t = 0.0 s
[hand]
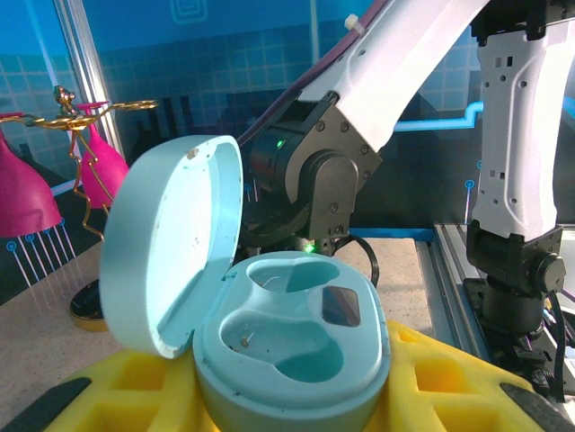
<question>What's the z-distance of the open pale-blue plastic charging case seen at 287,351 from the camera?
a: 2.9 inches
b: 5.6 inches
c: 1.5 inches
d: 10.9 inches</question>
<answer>a</answer>
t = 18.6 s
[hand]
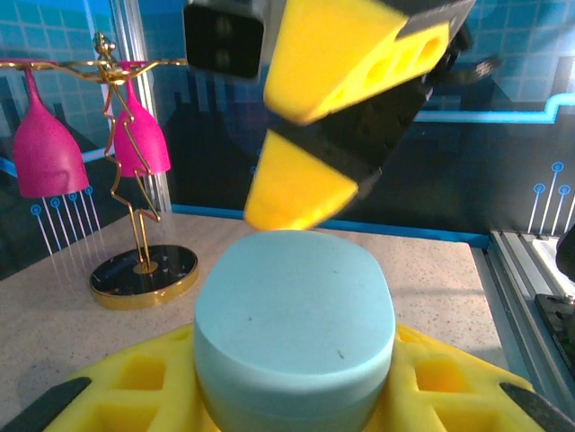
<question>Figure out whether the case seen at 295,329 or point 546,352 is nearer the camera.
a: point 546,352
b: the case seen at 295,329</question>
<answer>b</answer>
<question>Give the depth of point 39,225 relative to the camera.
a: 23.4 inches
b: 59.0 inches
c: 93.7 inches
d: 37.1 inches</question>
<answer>a</answer>
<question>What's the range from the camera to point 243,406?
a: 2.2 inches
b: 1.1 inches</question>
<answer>a</answer>
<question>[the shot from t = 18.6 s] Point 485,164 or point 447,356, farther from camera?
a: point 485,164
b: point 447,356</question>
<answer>a</answer>
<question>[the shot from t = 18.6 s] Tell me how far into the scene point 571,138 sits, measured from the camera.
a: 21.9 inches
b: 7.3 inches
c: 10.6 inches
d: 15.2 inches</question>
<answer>a</answer>
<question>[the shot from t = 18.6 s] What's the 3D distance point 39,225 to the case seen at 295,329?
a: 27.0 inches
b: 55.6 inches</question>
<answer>a</answer>
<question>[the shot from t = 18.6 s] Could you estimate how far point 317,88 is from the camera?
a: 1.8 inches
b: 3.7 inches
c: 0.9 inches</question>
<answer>b</answer>
